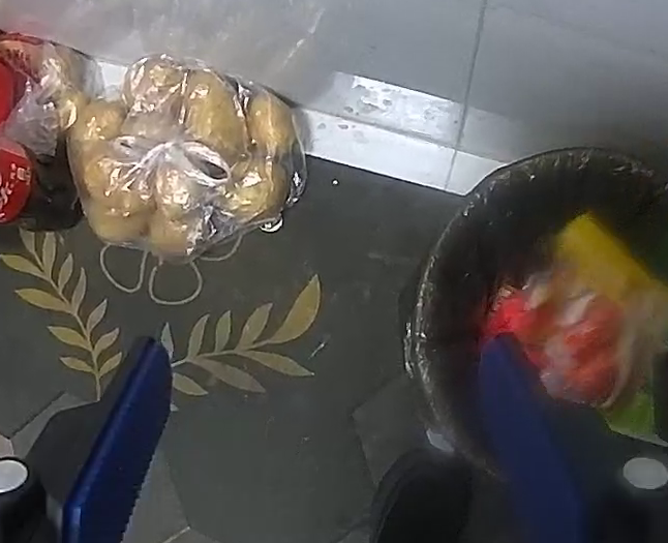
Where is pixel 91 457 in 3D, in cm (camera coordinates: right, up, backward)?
(-3.7, -2.9, -9.0)

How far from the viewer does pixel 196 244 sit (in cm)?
73.6

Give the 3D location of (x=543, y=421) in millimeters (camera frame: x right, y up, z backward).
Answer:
(33, -25, -96)

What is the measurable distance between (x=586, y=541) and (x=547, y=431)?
0.074 feet

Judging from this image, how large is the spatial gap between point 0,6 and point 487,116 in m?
0.605

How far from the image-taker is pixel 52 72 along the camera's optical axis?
2.528 feet

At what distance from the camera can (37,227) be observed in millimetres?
768

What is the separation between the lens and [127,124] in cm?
73.1

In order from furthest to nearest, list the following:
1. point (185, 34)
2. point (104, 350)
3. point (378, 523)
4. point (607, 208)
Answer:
1. point (104, 350)
2. point (378, 523)
3. point (185, 34)
4. point (607, 208)

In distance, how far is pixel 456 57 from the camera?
1.577 ft

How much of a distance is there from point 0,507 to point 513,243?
1.556ft

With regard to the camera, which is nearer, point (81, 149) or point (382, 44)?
point (382, 44)

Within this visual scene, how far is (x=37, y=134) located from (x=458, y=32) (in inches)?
22.05

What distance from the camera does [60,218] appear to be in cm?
77.9

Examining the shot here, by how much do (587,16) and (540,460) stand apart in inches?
13.20

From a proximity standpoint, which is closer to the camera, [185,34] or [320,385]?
[185,34]

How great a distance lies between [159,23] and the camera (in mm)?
594

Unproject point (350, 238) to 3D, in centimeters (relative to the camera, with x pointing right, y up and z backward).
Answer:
(1.9, 4.0, -76.6)

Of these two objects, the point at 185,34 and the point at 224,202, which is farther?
the point at 224,202

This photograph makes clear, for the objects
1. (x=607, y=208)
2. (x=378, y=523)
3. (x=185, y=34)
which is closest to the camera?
(x=607, y=208)

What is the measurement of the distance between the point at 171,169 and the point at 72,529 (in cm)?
64.8

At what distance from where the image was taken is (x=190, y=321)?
79.0cm

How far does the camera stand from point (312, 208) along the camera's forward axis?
775mm
